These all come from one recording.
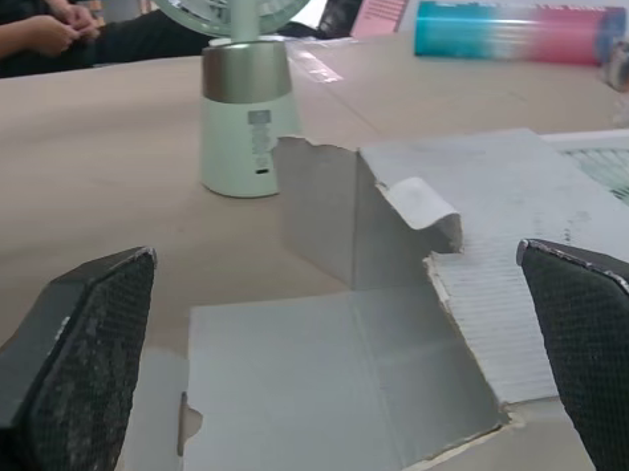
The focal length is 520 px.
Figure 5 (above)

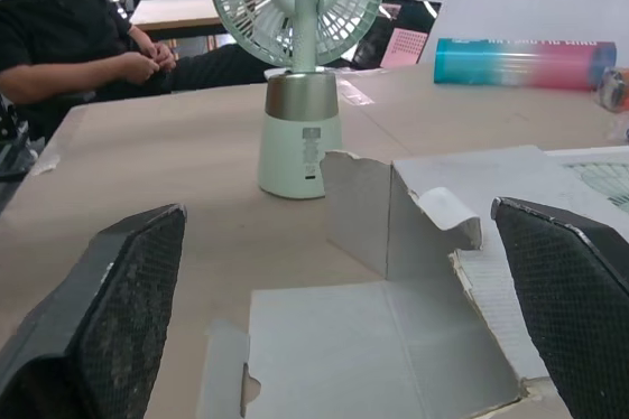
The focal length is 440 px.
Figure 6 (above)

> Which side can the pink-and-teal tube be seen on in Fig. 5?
right
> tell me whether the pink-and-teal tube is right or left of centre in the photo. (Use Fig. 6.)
right
